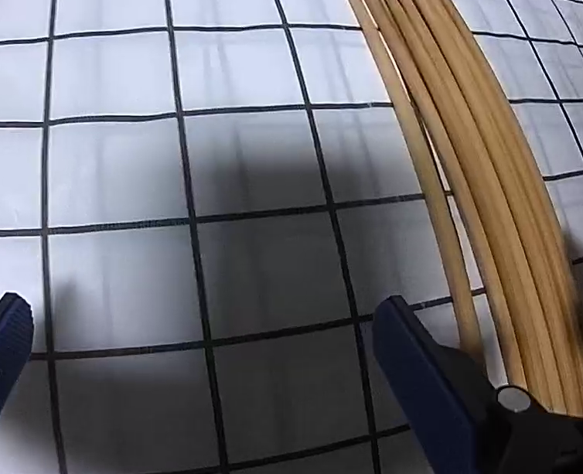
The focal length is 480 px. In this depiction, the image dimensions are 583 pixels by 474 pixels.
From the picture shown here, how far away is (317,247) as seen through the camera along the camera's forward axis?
15.4 centimetres

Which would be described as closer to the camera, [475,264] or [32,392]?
[32,392]

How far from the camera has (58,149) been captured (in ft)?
0.457

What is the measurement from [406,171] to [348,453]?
100 mm

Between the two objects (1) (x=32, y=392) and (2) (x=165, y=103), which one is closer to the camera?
(1) (x=32, y=392)

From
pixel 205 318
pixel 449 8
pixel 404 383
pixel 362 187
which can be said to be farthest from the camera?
pixel 449 8

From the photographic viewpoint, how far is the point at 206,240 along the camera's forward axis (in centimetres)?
14.5

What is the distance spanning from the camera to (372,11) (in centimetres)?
19.2

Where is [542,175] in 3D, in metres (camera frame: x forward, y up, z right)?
(0.190, 0.023, 0.114)

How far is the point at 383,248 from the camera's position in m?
0.160

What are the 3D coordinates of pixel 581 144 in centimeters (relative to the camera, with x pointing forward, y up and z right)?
(20.4, 3.9, 14.9)

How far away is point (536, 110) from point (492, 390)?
165 millimetres

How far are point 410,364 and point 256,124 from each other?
0.099 m

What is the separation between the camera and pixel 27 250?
0.128 meters

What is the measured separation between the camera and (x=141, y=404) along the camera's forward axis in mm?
126

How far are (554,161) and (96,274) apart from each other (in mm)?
196

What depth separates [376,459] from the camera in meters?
0.139

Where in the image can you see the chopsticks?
[459, 148]
